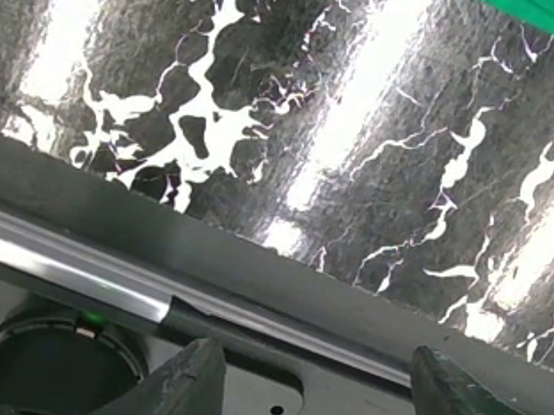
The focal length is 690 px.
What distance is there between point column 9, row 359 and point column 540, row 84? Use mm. 222 mm
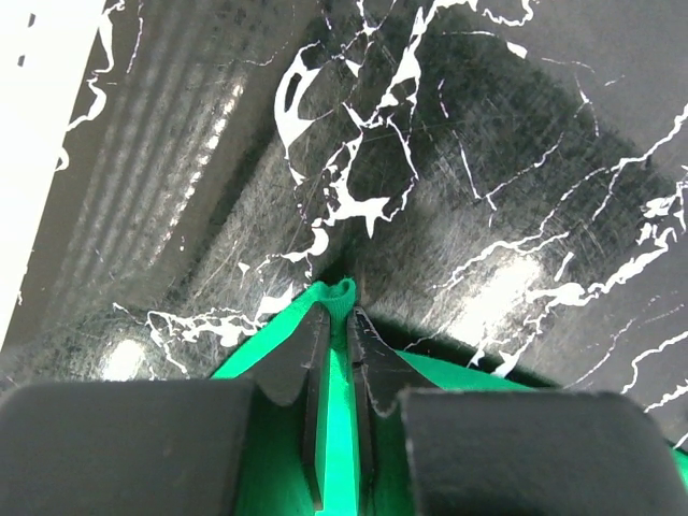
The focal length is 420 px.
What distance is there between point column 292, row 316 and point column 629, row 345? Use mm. 131 mm
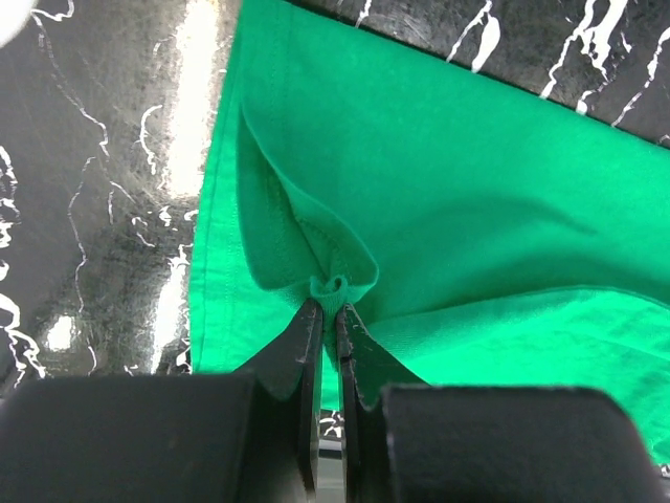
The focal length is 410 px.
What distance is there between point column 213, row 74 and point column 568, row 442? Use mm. 216 mm
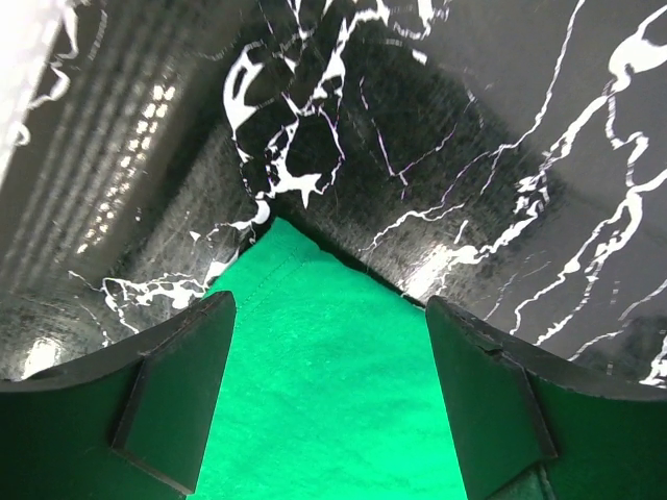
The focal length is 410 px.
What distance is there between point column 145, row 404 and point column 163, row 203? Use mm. 95 mm
